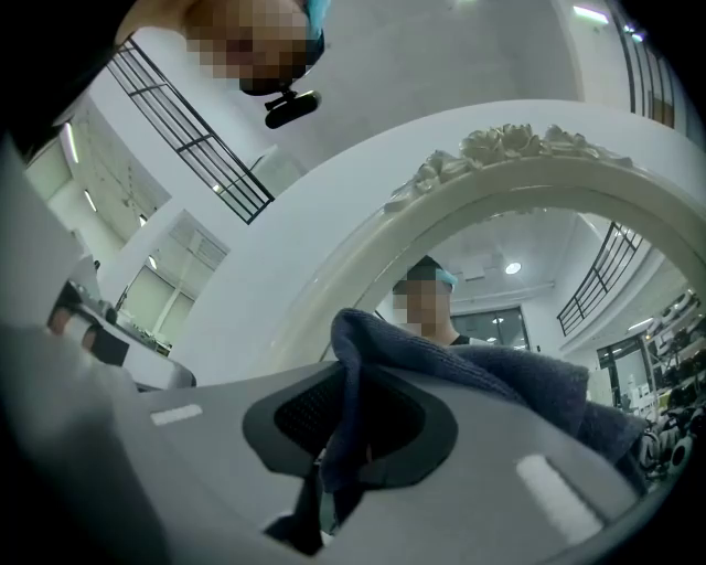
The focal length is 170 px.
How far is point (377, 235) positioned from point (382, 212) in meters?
0.03

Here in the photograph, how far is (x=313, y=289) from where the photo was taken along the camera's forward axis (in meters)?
0.15

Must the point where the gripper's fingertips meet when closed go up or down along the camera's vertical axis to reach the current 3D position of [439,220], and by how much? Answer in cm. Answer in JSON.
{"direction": "up", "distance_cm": 11.7}

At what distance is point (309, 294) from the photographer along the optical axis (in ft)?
0.49

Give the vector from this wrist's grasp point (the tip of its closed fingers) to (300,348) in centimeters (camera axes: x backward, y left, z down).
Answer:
(-2.3, 3.8, 0.5)

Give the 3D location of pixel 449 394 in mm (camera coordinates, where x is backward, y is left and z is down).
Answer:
(-61, -43, 53)

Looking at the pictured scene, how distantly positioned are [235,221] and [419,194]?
2619 millimetres

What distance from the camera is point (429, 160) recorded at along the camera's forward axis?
0.16m

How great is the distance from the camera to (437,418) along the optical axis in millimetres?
47

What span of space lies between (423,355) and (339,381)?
0.05 metres

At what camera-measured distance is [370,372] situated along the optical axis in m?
0.09

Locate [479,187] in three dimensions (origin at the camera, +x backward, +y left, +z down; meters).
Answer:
(-0.142, -0.134, -0.100)

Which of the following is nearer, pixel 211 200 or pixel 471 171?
pixel 471 171

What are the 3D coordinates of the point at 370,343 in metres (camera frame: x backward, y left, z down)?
(-0.101, -0.010, 0.041)

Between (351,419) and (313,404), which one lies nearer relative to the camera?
(313,404)

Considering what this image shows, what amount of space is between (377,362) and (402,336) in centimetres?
2.4

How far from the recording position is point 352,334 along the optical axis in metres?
0.10

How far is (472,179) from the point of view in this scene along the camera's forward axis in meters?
0.14

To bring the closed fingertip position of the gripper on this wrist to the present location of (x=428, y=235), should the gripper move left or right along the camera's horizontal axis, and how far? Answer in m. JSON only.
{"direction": "right", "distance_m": 0.088}

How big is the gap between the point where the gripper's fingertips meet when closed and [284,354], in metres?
0.05

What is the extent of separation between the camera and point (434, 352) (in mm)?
91

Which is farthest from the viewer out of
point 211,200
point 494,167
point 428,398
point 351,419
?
point 211,200

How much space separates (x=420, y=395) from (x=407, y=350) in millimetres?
33

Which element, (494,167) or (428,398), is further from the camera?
(494,167)

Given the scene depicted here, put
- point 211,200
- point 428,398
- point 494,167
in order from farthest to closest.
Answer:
point 211,200, point 494,167, point 428,398

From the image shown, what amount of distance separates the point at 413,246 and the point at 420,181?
0.07 metres

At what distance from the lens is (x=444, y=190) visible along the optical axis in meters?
0.15
